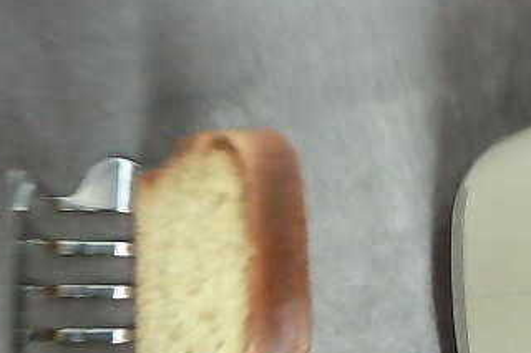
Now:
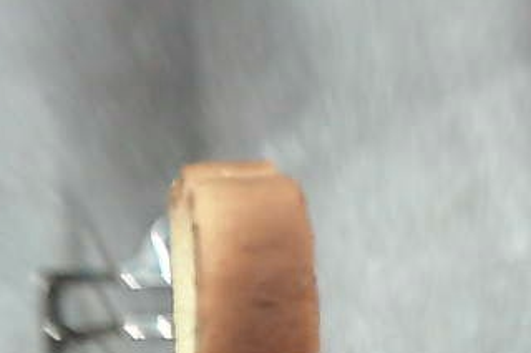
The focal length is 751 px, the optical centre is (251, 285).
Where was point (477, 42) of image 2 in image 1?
[384, 67]
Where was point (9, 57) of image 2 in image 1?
[15, 2]
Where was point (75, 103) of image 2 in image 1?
[66, 50]
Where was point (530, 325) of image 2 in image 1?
[403, 285]
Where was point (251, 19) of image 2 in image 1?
[219, 15]
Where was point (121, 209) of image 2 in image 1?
[92, 142]
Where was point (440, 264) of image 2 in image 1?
[341, 228]
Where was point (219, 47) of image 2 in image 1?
[191, 31]
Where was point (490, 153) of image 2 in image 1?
[386, 150]
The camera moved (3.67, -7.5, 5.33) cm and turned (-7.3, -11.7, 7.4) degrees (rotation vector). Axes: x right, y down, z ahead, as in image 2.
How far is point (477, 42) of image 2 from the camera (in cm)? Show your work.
Same point in image 1: (384, 67)
Lens distortion: small
Without the rotation = (384, 67) rotated by (7.3, 11.7, -7.4) degrees = (522, -86)
Shift in y = -86 − 42 = -128 px
Pixels from centre = -86 − 285 = -371 px
Depth = (focal length × move down − pixels from centre × move ahead) ÷ shift = (751 × (-7.5) − (-371) × 5.33) ÷ (-128) = (-5632.5 − (-1977.43)) ÷ (-128) = -3655.07 ÷ (-128) = 28.6 cm
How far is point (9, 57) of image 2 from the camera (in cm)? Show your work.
Same point in image 1: (15, 2)
Lens distortion: small
Without the rotation = (15, 2) rotated by (7.3, 11.7, -7.4) degrees = (127, -73)
Shift in y = -73 − 57 = -130 px
Pixels from centre = -73 − 285 = -358 px
Depth = (focal length × move down − pixels from centre × move ahead) ÷ shift = (751 × (-7.5) − (-358) × 5.33) ÷ (-130) = (-5632.5 − (-1908.14)) ÷ (-130) = -3724.36 ÷ (-130) = 28.6 cm
